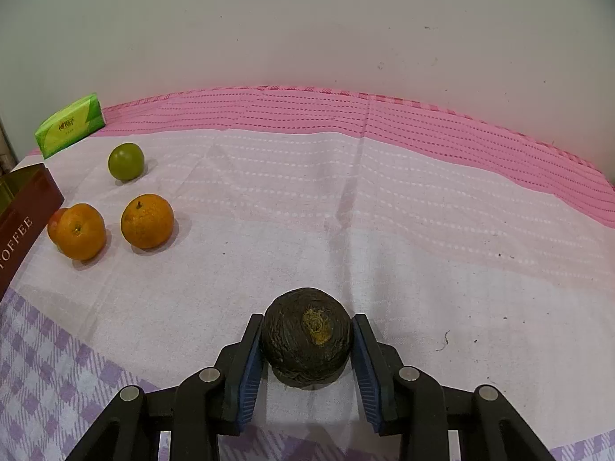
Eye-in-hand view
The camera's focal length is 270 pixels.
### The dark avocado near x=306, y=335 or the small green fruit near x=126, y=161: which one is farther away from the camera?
the small green fruit

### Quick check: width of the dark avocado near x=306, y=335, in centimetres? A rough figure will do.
3 centimetres

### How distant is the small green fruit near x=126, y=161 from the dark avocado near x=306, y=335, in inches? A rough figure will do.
9 inches

